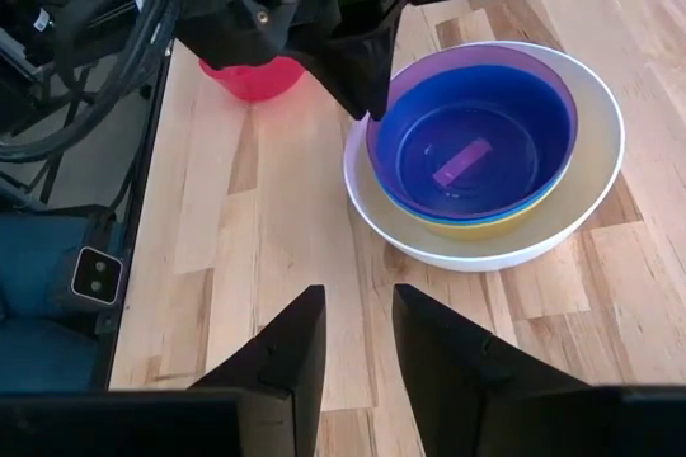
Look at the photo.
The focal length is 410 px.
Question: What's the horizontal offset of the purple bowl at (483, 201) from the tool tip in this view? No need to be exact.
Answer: Right 9 centimeters.

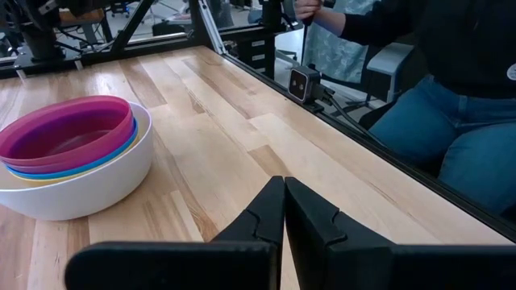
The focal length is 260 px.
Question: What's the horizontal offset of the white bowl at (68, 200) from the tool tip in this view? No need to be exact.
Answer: Left 18 centimeters.

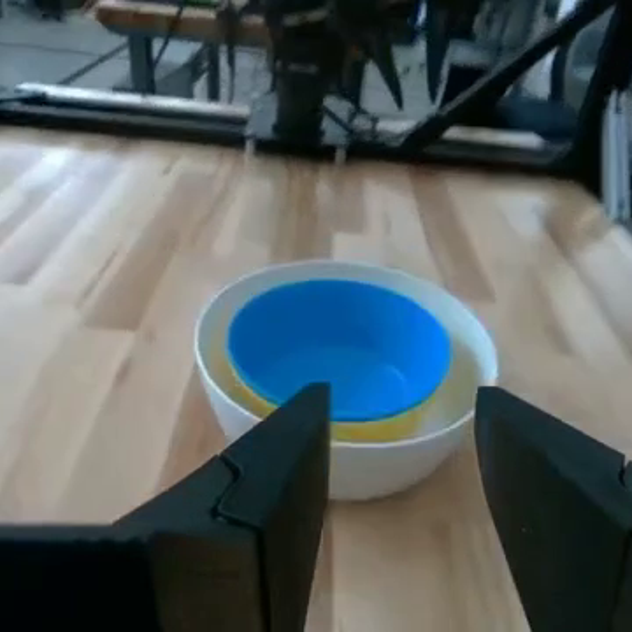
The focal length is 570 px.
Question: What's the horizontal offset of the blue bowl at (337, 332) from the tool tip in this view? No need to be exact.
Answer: Left 2 centimeters.

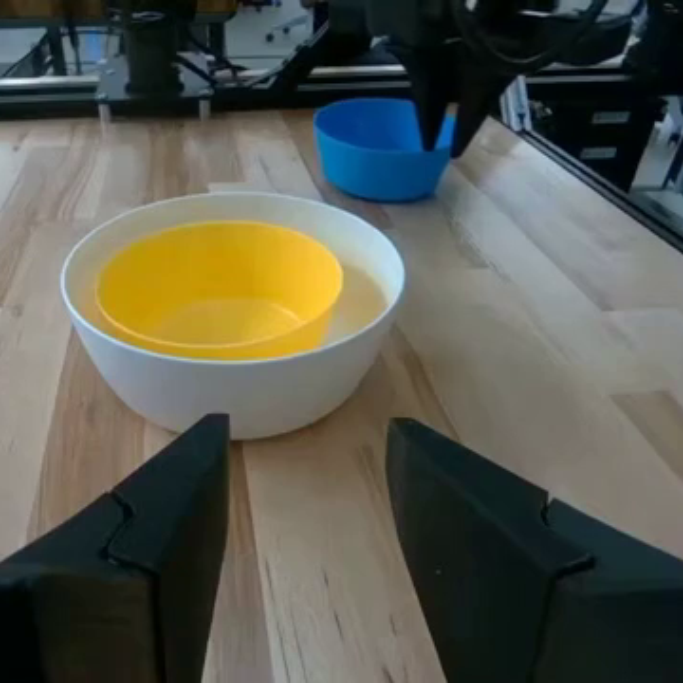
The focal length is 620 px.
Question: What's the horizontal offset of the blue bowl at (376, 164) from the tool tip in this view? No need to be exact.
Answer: Right 8 centimeters.

